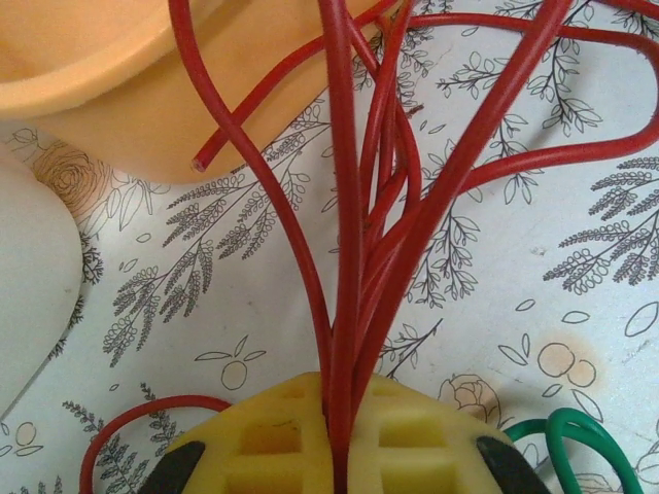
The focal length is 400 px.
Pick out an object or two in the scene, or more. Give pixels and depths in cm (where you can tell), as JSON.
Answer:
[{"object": "white tub", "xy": [31, 287], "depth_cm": 11.3}, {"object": "orange tub", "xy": [93, 62], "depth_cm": 7.3}, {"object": "green cable", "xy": [577, 437]}]

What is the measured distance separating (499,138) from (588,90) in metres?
0.029

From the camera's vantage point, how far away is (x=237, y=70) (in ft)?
0.313

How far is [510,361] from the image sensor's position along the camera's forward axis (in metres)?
0.102

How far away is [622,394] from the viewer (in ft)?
0.312

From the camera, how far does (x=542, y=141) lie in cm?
11.6

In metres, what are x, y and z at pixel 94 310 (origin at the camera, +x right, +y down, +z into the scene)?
(-0.080, 0.021, 0.134)

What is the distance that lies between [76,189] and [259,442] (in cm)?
12.7

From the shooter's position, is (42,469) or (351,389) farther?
(42,469)

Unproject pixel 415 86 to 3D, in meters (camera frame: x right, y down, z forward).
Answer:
(0.027, -0.052, 0.130)

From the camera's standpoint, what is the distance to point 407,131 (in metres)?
0.110

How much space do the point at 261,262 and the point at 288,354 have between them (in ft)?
0.096

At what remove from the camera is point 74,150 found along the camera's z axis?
0.156 meters

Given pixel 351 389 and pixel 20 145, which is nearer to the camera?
pixel 351 389

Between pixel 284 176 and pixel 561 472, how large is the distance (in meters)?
0.107

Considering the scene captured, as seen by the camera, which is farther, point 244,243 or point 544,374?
point 244,243

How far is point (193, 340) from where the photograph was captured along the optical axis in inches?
4.84

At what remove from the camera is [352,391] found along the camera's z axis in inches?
2.70
